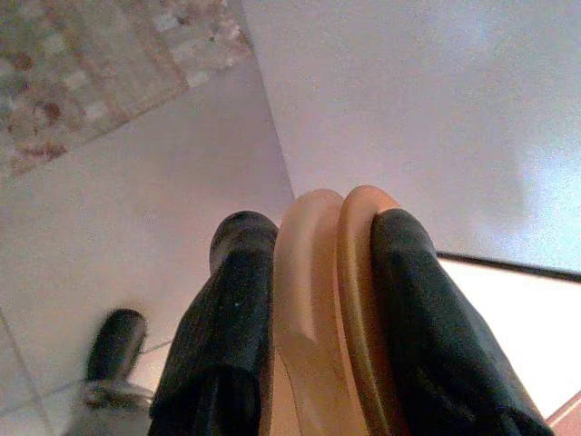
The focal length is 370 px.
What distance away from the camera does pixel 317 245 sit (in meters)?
0.08

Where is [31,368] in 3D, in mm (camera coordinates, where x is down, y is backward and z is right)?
(224, -545, -385)

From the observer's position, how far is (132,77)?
58.5cm

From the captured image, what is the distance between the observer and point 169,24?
1.966ft

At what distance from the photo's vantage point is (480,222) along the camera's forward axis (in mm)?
354

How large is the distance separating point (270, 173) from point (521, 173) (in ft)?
1.45

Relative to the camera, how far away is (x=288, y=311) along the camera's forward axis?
0.07 metres

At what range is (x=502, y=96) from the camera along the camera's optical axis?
296 mm

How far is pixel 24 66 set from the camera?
1.736ft

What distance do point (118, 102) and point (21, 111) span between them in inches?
5.06

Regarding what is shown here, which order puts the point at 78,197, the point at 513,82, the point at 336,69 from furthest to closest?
1. the point at 78,197
2. the point at 336,69
3. the point at 513,82

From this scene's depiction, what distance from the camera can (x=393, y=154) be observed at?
42.5 cm

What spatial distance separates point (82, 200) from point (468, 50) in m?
0.55

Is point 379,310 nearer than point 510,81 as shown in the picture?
Yes

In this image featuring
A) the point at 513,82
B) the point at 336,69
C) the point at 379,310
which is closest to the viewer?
the point at 379,310

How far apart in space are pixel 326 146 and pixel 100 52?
0.37 meters

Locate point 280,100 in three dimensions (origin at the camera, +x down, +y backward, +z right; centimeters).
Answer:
(-19.6, -63.1, -2.2)

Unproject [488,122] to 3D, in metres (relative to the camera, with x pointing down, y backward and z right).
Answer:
(-0.079, -0.313, 0.165)

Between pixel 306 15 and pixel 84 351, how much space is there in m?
0.58

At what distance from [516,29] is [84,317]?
0.64 meters

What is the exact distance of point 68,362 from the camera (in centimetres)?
56.4

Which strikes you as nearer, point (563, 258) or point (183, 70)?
point (563, 258)
